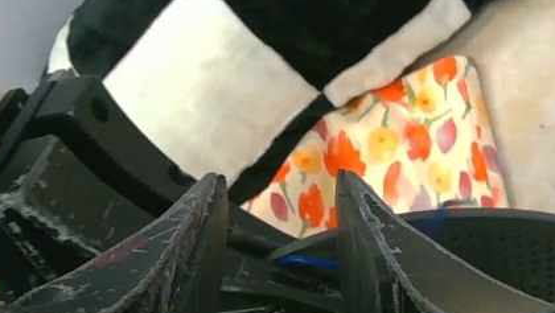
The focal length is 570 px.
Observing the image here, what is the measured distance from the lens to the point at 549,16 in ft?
1.574

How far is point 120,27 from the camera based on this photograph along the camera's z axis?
1.612 feet

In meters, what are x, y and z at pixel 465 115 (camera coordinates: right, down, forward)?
(0.155, -0.034, 0.463)

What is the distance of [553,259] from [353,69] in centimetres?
33.7

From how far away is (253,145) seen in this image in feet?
1.647

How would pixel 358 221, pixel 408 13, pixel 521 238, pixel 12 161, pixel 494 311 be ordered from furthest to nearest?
pixel 408 13
pixel 521 238
pixel 12 161
pixel 358 221
pixel 494 311

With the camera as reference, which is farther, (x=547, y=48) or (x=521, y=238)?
(x=547, y=48)

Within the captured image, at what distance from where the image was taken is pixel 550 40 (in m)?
0.471

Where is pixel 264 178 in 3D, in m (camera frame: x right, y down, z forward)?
(-0.011, 0.019, 0.519)

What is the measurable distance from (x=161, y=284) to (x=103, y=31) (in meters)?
0.461

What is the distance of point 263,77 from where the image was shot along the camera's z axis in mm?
469

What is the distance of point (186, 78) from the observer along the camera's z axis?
1.522 feet

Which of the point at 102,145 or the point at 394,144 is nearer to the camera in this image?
the point at 102,145

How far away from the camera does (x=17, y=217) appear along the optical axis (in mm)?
134

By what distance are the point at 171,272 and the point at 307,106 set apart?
41.9 centimetres

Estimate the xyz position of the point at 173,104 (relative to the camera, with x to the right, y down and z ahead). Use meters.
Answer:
(-0.085, -0.043, 0.471)

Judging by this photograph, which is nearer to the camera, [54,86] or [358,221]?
[358,221]

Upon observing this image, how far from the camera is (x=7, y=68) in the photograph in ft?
2.299

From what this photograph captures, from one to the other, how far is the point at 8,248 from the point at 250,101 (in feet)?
1.142

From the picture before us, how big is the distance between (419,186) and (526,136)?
9.5 centimetres

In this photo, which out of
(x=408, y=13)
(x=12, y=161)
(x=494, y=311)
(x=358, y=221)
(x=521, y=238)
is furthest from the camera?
(x=408, y=13)

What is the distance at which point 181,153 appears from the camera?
48.9 cm
